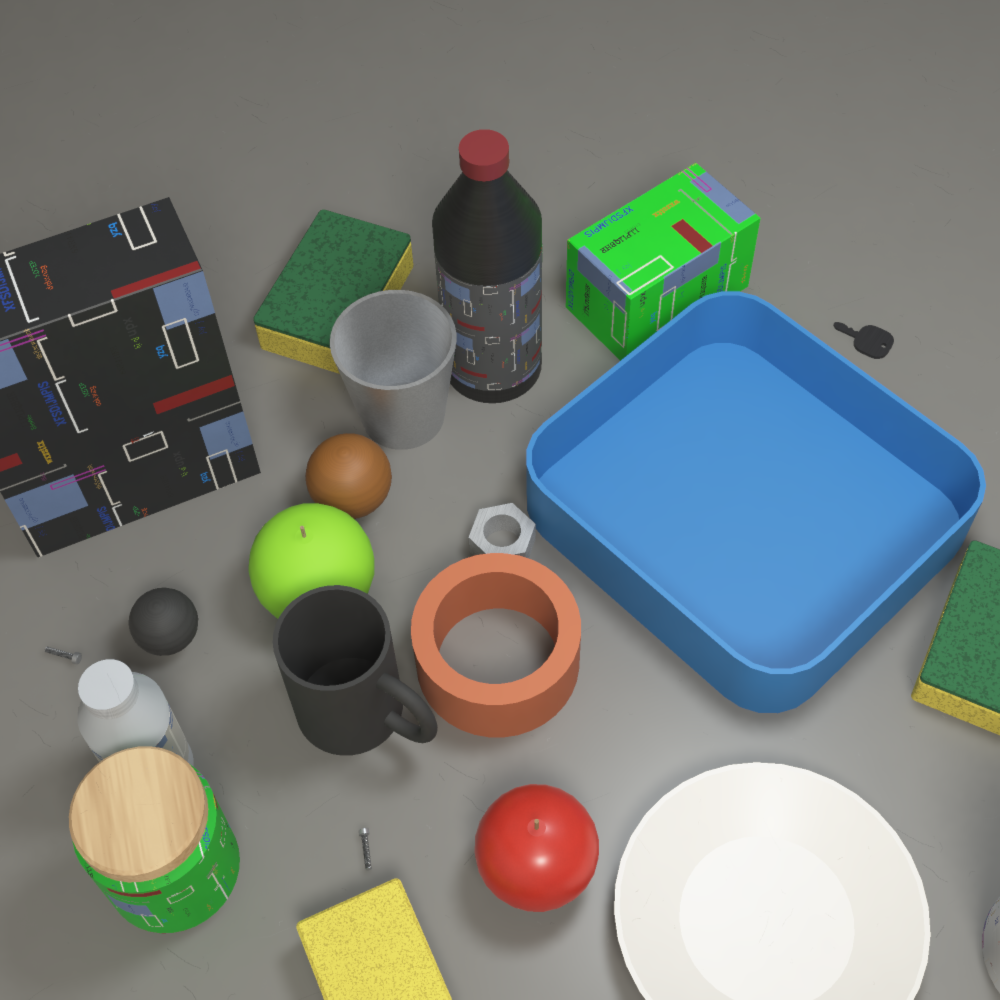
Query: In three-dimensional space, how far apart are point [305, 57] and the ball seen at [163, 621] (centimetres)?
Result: 55.0
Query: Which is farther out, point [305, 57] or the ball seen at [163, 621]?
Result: point [305, 57]
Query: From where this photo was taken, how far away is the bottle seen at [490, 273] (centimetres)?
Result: 93.7
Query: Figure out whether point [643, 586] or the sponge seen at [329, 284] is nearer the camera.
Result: point [643, 586]
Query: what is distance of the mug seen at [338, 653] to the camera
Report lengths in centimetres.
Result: 94.0
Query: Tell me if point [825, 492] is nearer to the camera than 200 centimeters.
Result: Yep
